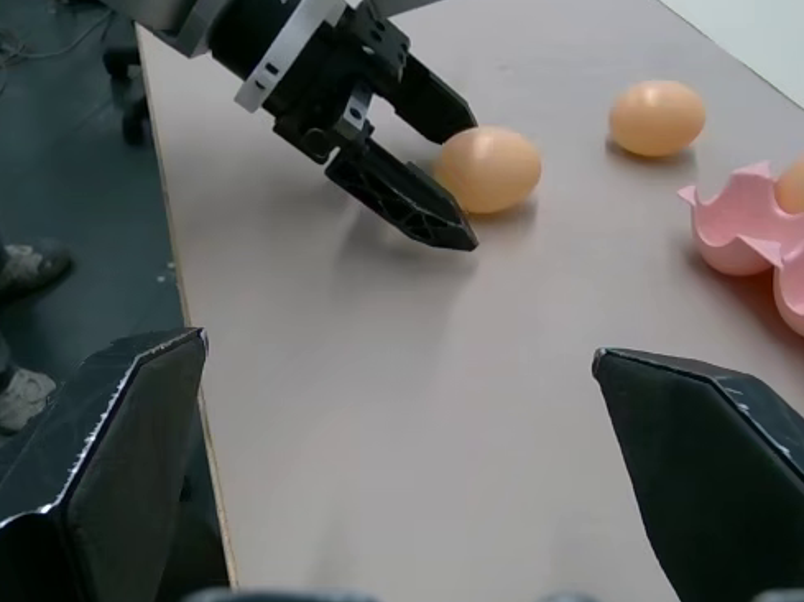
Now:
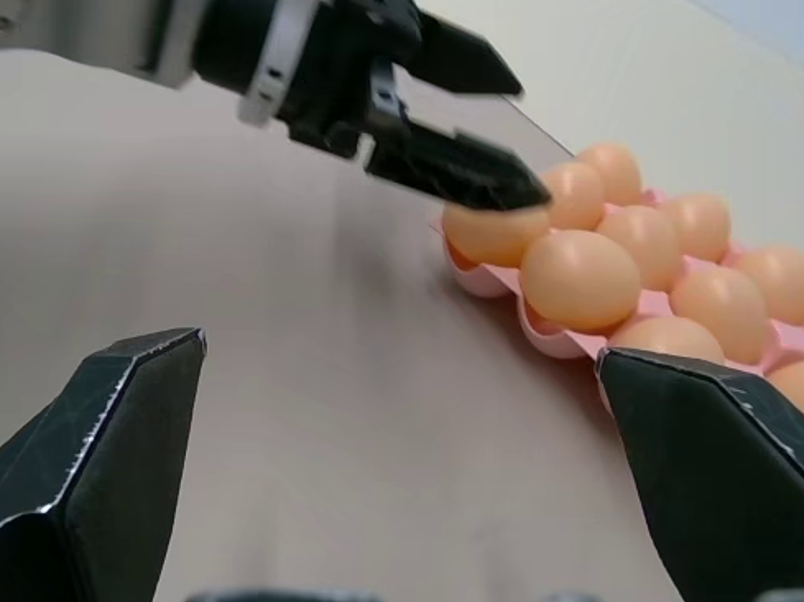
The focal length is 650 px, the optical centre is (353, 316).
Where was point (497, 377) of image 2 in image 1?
[743, 354]
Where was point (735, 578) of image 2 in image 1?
on the gripper
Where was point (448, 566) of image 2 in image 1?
hidden
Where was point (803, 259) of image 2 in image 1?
out of view
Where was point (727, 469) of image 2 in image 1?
on the gripper
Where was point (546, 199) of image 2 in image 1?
moved
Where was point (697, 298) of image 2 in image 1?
out of view
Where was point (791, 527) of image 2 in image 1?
on the gripper
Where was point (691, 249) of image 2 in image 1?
out of view
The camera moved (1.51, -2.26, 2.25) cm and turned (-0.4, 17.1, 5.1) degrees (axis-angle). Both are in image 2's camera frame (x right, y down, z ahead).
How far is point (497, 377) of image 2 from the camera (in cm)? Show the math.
In image 1: (743, 354)
Lens distortion: small
Without the rotation = (743, 354) rotated by (0.4, -17.1, -5.1) degrees = (515, 323)
Shift in y = 323 - 377 = -54 px
Pixels from centre = 323 - 316 = 7 px
Depth = (focal length · move down - pixels from centre · move ahead) / shift = (650 · (-2.26) - 7 · 2.25) / (-54) = (-1469 - 15.75) / (-54) = -1484.75 / (-54) = 27.5 cm
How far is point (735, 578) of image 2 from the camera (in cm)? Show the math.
In image 1: it moves with the camera, so can't triangulate
Depth by eye ≈ 7.2 cm
